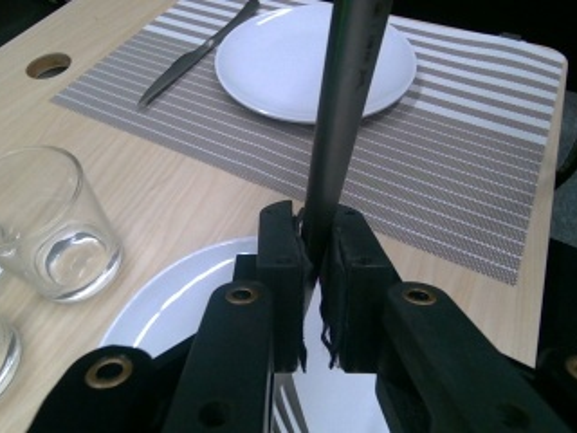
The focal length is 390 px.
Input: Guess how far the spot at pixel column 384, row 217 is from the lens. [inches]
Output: Estimated at 12.1in.
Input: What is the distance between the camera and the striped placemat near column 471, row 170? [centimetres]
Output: 33.4cm or so.
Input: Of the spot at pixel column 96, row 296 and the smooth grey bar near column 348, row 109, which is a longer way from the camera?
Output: The spot at pixel column 96, row 296 sits farther back.
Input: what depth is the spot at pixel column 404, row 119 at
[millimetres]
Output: Somewhere near 370mm.
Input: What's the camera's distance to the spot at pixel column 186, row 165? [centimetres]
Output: Around 33.9cm.
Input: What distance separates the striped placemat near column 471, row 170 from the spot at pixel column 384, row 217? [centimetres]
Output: Straight line: 9.3cm.
